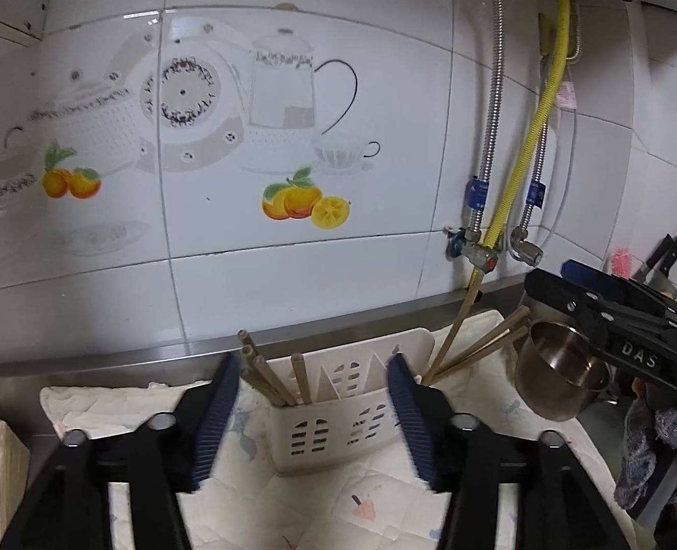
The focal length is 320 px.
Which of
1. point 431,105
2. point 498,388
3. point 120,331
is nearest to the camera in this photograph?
point 120,331

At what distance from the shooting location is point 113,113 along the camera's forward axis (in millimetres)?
199

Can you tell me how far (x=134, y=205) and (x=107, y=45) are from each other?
162 mm

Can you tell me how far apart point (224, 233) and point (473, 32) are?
1.369 ft

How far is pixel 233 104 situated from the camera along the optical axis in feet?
0.815

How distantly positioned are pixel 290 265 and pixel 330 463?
238 mm

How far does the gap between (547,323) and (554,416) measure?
0.583 ft

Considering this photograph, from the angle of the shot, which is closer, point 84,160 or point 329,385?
point 84,160

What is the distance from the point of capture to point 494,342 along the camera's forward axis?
277 mm

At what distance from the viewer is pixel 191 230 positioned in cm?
28.7

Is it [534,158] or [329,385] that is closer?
[329,385]

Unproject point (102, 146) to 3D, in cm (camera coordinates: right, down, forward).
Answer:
(-20.9, -11.8, 20.8)

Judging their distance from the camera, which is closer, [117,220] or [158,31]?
[158,31]

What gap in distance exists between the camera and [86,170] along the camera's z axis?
8.24 inches

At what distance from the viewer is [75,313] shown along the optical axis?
25.8 cm

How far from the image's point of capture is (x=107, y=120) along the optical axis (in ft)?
0.655

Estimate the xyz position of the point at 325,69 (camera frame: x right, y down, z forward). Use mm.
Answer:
(-9, -204, 267)

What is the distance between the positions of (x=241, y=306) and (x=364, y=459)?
0.789 ft

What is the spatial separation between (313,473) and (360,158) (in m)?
0.364

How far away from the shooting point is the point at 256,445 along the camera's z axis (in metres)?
0.341

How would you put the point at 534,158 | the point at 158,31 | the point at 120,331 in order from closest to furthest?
the point at 158,31 → the point at 120,331 → the point at 534,158

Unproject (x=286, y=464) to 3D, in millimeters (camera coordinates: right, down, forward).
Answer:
(-54, 210, 301)

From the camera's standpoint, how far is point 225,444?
0.332 m
